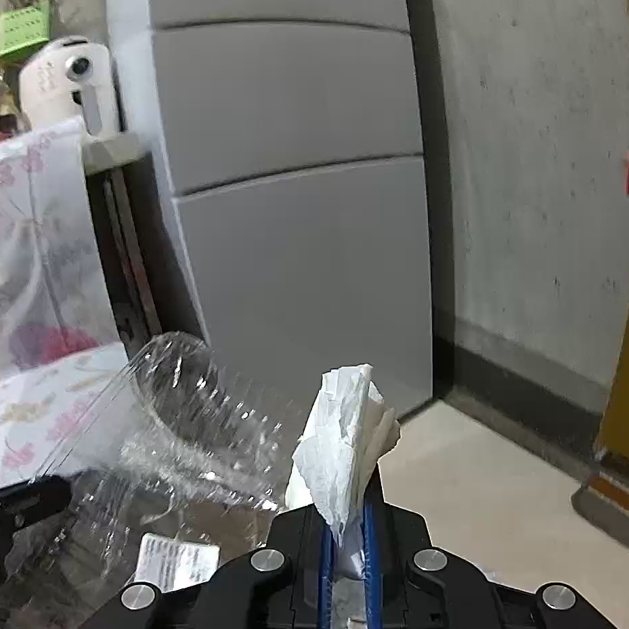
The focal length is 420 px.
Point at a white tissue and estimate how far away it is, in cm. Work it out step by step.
Position in the image: (353, 428)
Endpoints: (295, 452), (371, 473)
Size in the image = sqrt((371 - 295)^2 + (473 - 452)^2) = 79 px
Actual size: about 2.1 cm
Depth = focal length * actual size / size in the image = 420 * 2.1 / 79 = 11.2 cm
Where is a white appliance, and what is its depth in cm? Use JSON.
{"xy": [263, 42], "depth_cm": 47.0}
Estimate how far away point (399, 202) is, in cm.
73.7
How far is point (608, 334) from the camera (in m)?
0.654
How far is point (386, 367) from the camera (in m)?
0.876
